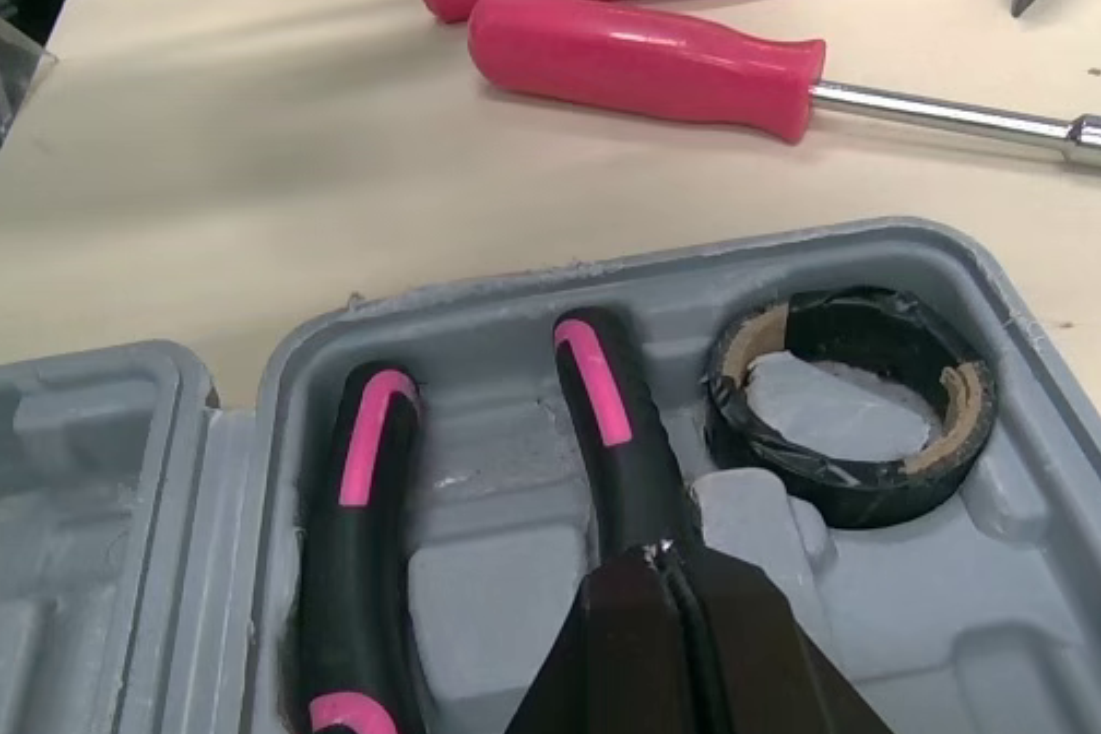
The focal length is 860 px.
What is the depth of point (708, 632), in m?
0.073
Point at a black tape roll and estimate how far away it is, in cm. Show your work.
Location: (885, 333)
Opposite edges: (725, 329), (970, 464)
Size in the image = √((970 - 725)² + (464 - 329)²) = 280 px
Actual size ≈ 4.5 cm
Depth = focal length × actual size / size in the image = 860 × 4.5 / 280 = 13.8 cm
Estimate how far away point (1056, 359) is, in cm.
13.3
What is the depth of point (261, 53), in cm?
26.6
